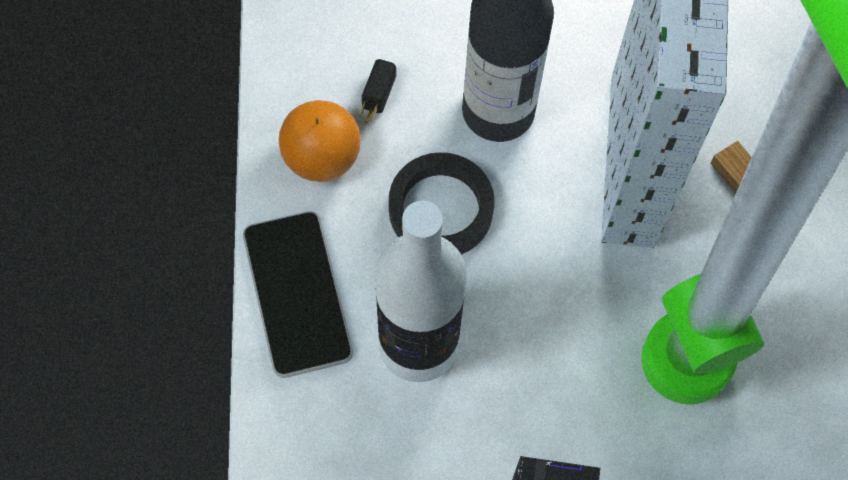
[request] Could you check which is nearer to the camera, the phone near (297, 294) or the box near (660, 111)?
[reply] the box
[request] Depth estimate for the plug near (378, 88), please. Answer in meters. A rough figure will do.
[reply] 1.3 m
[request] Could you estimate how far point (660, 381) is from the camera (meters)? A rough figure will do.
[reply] 1.2 m
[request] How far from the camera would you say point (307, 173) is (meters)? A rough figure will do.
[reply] 1.3 m
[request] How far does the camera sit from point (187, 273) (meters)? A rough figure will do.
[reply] 2.2 m
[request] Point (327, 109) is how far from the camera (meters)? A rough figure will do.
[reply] 1.3 m
